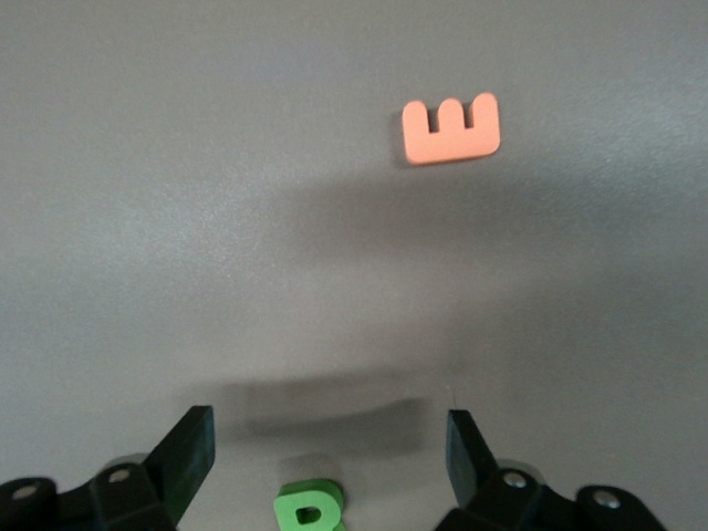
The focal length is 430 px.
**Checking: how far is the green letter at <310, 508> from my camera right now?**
~169 mm

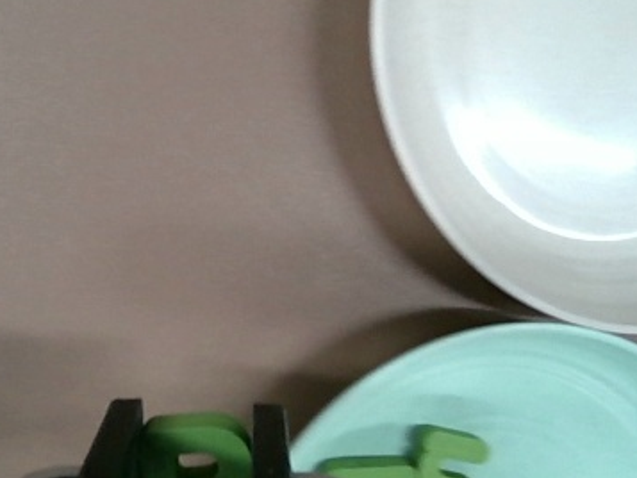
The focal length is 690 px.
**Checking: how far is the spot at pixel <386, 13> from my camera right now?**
~214 mm

